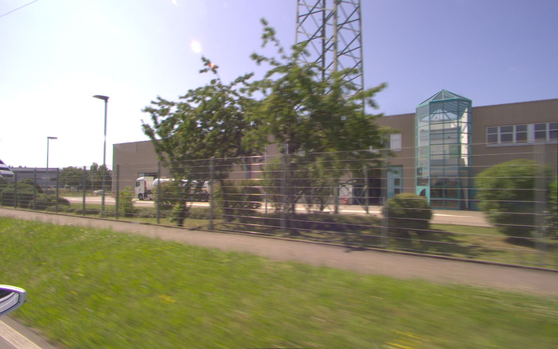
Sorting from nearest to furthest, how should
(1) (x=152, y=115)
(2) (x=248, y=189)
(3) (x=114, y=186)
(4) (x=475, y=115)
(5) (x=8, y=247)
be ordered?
(5) (x=8, y=247) < (1) (x=152, y=115) < (3) (x=114, y=186) < (2) (x=248, y=189) < (4) (x=475, y=115)

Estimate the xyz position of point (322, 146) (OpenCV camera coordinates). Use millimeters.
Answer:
(1242, -930, 8301)

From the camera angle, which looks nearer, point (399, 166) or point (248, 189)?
point (248, 189)

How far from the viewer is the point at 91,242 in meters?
6.35

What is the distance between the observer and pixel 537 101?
90.0 ft

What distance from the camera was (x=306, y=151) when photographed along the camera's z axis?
839 centimetres

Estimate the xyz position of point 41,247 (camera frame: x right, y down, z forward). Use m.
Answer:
(-5.17, 1.41, 6.18)

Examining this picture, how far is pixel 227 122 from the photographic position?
10672 millimetres

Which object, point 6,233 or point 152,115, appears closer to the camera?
point 6,233

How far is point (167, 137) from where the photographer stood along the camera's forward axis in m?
10.1

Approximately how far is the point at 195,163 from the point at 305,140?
14.0ft

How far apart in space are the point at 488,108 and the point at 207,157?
103ft

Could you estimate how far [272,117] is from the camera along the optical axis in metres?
7.53

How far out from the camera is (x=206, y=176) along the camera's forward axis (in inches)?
398

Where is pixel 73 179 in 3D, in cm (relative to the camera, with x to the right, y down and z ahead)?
(-939, -4, 1304)

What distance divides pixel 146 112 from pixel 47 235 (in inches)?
192

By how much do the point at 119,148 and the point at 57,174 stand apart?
158 ft

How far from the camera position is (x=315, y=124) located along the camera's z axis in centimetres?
751

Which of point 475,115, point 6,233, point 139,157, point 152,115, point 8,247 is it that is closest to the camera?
point 8,247

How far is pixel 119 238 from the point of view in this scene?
6.49 m

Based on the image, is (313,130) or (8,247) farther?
(313,130)

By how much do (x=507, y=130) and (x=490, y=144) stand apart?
186 centimetres

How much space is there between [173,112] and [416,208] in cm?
905
